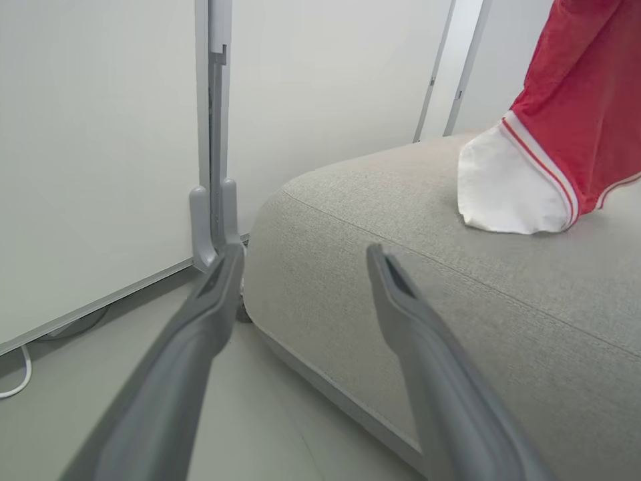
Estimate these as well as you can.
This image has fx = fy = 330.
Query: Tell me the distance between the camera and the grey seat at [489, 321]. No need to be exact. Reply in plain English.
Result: Around 299 mm.
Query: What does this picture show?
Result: A close view past two grey gripper fingers of a grey upholstered piece of furniture with red and white fabric on it, next to pale panels.
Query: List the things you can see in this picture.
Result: Gripper fingers, grey upholstered seat, red and white cloth, pale panels, white cable, floor
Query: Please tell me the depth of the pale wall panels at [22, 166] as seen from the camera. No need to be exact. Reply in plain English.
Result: About 405 mm from the camera.
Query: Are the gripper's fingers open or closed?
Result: Open
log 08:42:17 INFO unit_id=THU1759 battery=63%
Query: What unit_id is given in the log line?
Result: THU1759
